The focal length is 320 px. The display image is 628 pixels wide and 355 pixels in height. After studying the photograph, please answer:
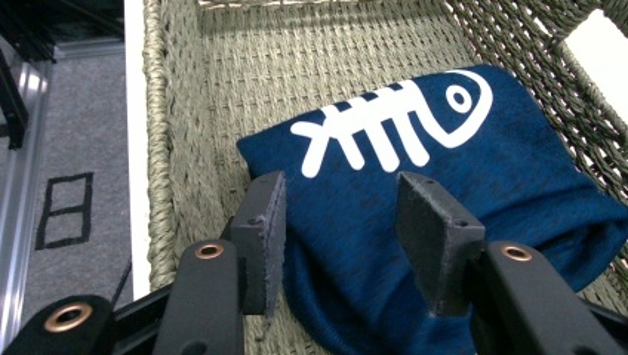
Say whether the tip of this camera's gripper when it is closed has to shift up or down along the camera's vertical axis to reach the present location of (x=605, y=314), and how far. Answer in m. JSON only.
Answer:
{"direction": "down", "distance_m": 0.017}

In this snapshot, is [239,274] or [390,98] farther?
[390,98]

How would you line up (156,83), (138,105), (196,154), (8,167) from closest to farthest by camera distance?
(156,83) → (196,154) → (138,105) → (8,167)

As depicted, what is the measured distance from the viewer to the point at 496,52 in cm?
27.9

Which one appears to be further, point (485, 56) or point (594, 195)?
point (485, 56)

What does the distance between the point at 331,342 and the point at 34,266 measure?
94.8cm

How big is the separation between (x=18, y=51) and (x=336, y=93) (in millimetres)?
1214

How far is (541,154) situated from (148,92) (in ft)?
0.745

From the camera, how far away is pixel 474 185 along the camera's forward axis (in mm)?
190

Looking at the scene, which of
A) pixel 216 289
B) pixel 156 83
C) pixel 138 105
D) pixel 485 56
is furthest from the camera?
pixel 485 56

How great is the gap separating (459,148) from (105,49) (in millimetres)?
1272

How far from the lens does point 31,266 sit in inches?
31.02

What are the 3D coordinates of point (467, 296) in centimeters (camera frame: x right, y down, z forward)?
(3.6, 2.8, 7.6)

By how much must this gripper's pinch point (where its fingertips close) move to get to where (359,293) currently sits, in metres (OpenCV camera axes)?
(0.013, 0.051, 0.047)

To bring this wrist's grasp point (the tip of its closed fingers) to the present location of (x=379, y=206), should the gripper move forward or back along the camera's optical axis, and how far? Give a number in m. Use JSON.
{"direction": "forward", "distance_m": 0.067}

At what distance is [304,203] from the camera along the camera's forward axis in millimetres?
174

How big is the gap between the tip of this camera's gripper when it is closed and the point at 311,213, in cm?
6.1

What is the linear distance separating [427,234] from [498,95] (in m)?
0.186

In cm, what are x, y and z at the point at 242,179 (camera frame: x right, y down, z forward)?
(-5.2, 0.1, 23.2)

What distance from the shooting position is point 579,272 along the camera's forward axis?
18.1 centimetres

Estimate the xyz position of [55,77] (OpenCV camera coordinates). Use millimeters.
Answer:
(-832, -323, 1026)

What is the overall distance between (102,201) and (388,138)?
3.010ft

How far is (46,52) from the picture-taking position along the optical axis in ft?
3.390

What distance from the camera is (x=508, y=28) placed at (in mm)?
262

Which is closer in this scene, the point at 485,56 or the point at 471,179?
the point at 471,179

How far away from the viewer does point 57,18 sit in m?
1.021

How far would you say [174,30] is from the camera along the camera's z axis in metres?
0.162
